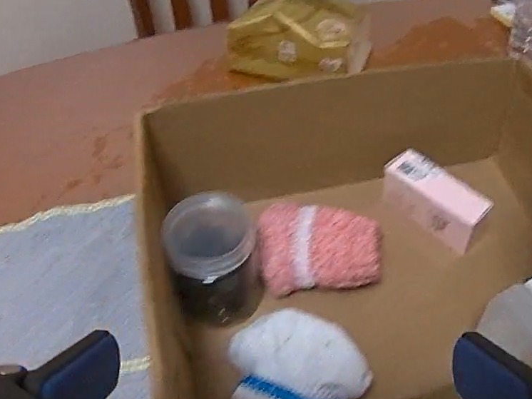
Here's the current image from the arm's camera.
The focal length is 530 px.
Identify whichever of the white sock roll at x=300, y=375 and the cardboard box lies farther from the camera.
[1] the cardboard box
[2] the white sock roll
[1]
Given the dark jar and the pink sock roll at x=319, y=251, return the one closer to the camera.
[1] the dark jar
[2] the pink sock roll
[1]
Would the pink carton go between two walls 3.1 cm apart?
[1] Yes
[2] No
[2]
